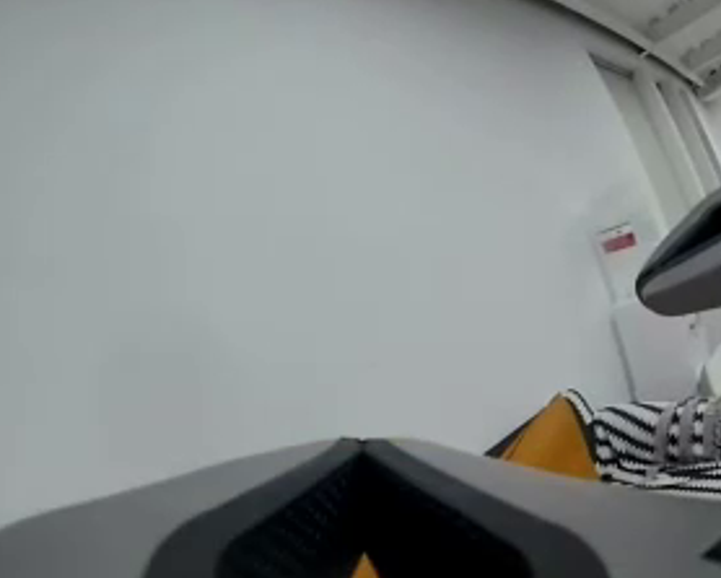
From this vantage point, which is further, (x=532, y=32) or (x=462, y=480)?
(x=532, y=32)

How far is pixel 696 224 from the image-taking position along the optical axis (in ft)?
0.697

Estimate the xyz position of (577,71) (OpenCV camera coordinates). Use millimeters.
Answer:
(1397, -1348, 2097)

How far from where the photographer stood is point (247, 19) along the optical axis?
3.314ft

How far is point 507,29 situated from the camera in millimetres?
1770

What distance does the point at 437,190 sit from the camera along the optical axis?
1.217 meters

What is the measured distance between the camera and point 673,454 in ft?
3.121

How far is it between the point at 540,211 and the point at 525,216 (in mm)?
123

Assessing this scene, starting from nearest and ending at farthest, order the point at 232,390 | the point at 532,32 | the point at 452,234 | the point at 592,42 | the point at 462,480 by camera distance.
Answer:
the point at 462,480 < the point at 232,390 < the point at 452,234 < the point at 532,32 < the point at 592,42

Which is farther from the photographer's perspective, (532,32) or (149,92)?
(532,32)

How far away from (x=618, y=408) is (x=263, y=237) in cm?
123.8

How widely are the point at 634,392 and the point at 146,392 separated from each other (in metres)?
1.756

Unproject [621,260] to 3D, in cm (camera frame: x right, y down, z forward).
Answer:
(106.7, -9.9, 145.2)

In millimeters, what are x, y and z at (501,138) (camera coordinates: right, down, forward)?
(577, -597, 1464)

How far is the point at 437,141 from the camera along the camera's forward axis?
1272 millimetres

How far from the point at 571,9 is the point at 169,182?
10.428ft

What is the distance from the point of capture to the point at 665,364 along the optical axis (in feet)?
4.377

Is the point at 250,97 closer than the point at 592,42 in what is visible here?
Yes

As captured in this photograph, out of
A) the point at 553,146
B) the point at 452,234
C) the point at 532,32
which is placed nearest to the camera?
the point at 452,234

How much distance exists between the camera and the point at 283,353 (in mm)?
874

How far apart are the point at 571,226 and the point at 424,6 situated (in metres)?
1.167

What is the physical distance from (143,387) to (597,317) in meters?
1.658

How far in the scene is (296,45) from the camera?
1075 mm
